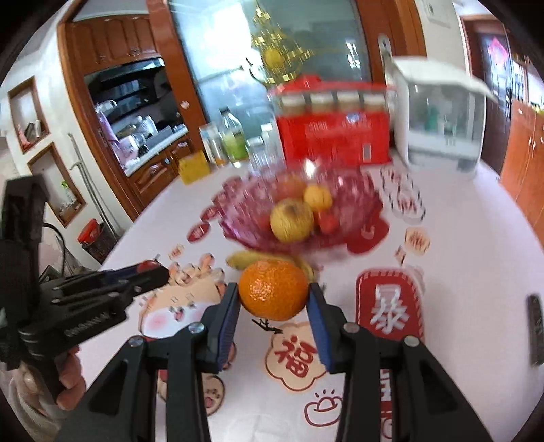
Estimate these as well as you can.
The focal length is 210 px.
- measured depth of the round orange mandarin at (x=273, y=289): 10.5 cm
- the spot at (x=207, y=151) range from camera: 70.0 cm
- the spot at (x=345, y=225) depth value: 32.8 cm
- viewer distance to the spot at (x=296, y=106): 41.8 cm
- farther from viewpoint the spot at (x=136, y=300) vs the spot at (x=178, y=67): the spot at (x=178, y=67)
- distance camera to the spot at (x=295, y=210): 31.4 cm
